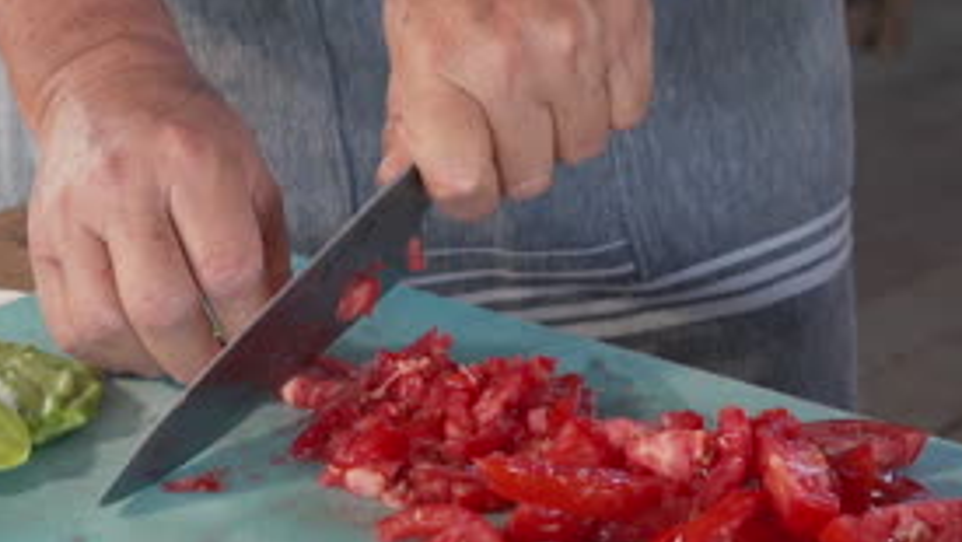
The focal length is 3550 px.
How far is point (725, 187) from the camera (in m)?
1.536
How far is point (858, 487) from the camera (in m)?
1.255
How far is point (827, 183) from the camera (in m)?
1.572
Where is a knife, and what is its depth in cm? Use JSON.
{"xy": [281, 333], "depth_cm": 130.2}
